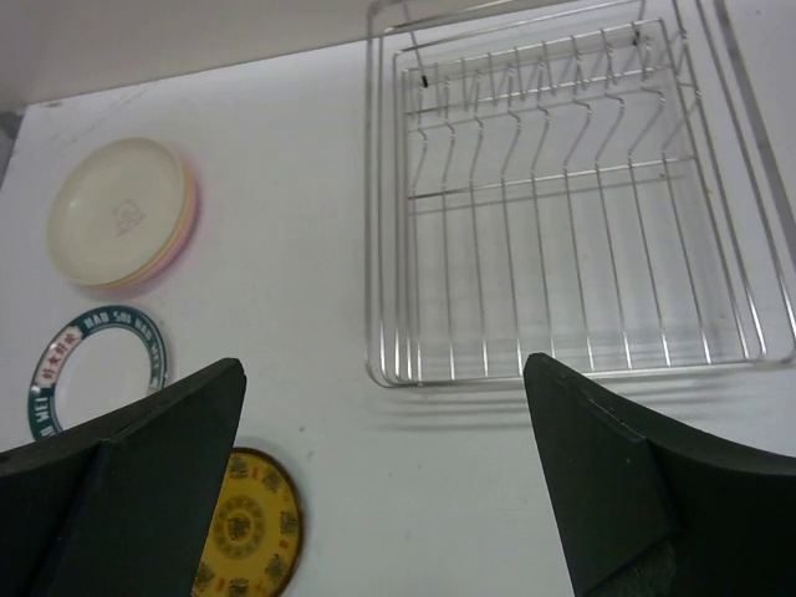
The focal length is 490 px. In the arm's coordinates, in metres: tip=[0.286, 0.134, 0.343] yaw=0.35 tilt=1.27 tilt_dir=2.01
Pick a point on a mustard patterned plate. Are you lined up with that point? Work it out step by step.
Mustard patterned plate: pixel (254, 527)
Spot straight below the gripper: (494, 455)
Gap right in the image ≈ -0.228 m
Gap up in the image ≈ -0.061 m
Image right, in the arm's axes = (cos(yaw), sin(yaw)) = (cos(0.35), sin(0.35)) = (0.939, 0.343)
Image up, in the arm's axes = (-sin(yaw), cos(yaw)) = (-0.343, 0.939)
Move = gap right * image right + gap up * image up = -0.228 * (0.939, 0.343) + (-0.061) * (-0.343, 0.939) = (-0.193, -0.135) m
Goal = tip + move = (0.286, 0.134) + (-0.193, -0.135) = (0.093, -0.001) m
Length of the move = sqrt((-0.193)^2 + (-0.135)^2) = 0.236 m
Lined up (within 0.02 m)? 0.236 >= 0.02, so no
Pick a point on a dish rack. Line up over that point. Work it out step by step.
Dish rack: pixel (573, 225)
Spot straight below the gripper: (494, 455)
Gap right in the image ≈ 0.095 m
Gap up in the image ≈ 0.212 m
Image right, in the arm's axes = (cos(yaw), sin(yaw)) = (cos(0.35), sin(0.35)) = (0.939, 0.343)
Image up, in the arm's axes = (-sin(yaw), cos(yaw)) = (-0.343, 0.939)
Move = gap right * image right + gap up * image up = 0.095 * (0.939, 0.343) + 0.212 * (-0.343, 0.939) = (0.016, 0.232) m
Goal = tip + move = (0.286, 0.134) + (0.016, 0.232) = (0.302, 0.366) m
Length of the move = sqrt(0.016^2 + 0.232^2) = 0.233 m
Lined up to begin with (within 0.02 m)? 0.233 >= 0.02, so no
